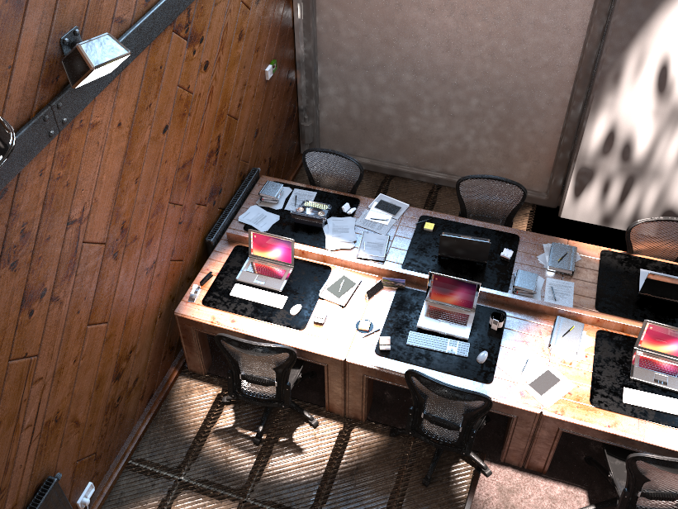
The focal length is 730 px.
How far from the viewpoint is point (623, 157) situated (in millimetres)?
6497

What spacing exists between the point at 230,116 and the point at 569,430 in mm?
3520

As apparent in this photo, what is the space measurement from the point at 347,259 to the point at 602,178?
262cm

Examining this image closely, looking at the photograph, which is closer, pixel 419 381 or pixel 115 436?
pixel 419 381

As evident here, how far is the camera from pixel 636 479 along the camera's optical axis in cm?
460

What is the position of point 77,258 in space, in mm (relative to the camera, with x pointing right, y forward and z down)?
(-1558, 4333, 22)

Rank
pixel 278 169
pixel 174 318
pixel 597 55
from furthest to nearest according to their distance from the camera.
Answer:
pixel 278 169, pixel 597 55, pixel 174 318

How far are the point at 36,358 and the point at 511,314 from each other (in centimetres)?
331

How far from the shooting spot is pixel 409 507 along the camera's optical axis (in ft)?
17.2

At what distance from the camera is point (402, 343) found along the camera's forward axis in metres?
5.32

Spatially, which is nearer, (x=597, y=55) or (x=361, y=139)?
(x=597, y=55)

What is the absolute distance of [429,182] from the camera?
774 cm

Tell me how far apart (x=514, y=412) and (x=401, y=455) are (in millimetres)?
979

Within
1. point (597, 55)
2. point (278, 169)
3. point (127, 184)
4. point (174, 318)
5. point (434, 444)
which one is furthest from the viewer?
point (278, 169)

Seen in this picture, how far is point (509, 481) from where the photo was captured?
5.38 meters

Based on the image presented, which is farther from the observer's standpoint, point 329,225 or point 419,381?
point 329,225

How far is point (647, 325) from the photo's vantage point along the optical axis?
5.13 meters

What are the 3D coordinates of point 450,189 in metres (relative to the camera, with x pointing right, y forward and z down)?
(1.17, 7.67, -0.68)

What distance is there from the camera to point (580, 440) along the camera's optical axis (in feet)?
18.4

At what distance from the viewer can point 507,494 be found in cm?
530

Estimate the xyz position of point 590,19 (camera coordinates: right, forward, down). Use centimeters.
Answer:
(209, 607, -195)

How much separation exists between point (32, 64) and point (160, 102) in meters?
1.32

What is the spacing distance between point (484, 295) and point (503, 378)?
724 mm
